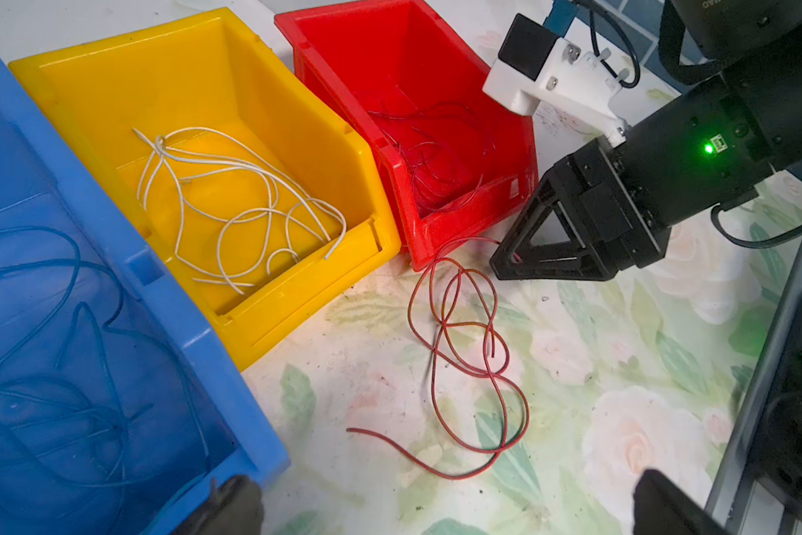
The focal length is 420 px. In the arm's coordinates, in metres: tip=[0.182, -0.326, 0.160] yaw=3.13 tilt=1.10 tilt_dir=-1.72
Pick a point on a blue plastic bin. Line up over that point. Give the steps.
Blue plastic bin: pixel (52, 399)
Spot straight below the gripper: (369, 523)
Gap right in the image ≈ -0.159 m
Gap up in the image ≈ 0.047 m
Image right, in the arm's axes = (cos(yaw), sin(yaw)) = (cos(3.13), sin(3.13)) = (-1.000, 0.012)
Image up, in the arm's axes = (-sin(yaw), cos(yaw)) = (-0.012, -1.000)
Move = gap right * image right + gap up * image up = -0.159 * (-1.000, 0.012) + 0.047 * (-0.012, -1.000) = (0.158, -0.049) m
Target = tip + move = (0.182, -0.326) + (0.158, -0.049) = (0.340, -0.375) m
Length of the move = sqrt(0.158^2 + (-0.049)^2) = 0.165 m
Lined up before the move (within 0.02 m)? 0.165 >= 0.02, so no
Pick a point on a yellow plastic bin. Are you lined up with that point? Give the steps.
Yellow plastic bin: pixel (183, 74)
Spot straight below the gripper: (369, 523)
Gap right in the image ≈ -0.145 m
Gap up in the image ≈ 0.221 m
Image right, in the arm's axes = (cos(yaw), sin(yaw)) = (cos(3.13), sin(3.13)) = (-1.000, 0.012)
Image up, in the arm's axes = (-sin(yaw), cos(yaw)) = (-0.012, -1.000)
Move = gap right * image right + gap up * image up = -0.145 * (-1.000, 0.012) + 0.221 * (-0.012, -1.000) = (0.142, -0.223) m
Target = tip + move = (0.182, -0.326) + (0.142, -0.223) = (0.324, -0.549) m
Length of the move = sqrt(0.142^2 + (-0.223)^2) = 0.264 m
Lined up (within 0.02 m)? 0.264 >= 0.02, so no
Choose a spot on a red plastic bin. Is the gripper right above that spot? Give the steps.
Red plastic bin: pixel (389, 65)
Spot straight below the gripper: (369, 523)
Gap right in the image ≈ -0.017 m, after correcting for the viewing angle (in raw pixels, the point is right of the landing spot)
Gap up in the image ≈ 0.302 m
Image right, in the arm's axes = (cos(yaw), sin(yaw)) = (cos(3.13), sin(3.13)) = (-1.000, 0.012)
Image up, in the arm's axes = (-sin(yaw), cos(yaw)) = (-0.012, -1.000)
Move = gap right * image right + gap up * image up = -0.017 * (-1.000, 0.012) + 0.302 * (-0.012, -1.000) = (0.013, -0.302) m
Target = tip + move = (0.182, -0.326) + (0.013, -0.302) = (0.195, -0.628) m
Length of the move = sqrt(0.013^2 + (-0.302)^2) = 0.302 m
Lined up (within 0.02 m)? 0.302 >= 0.02, so no
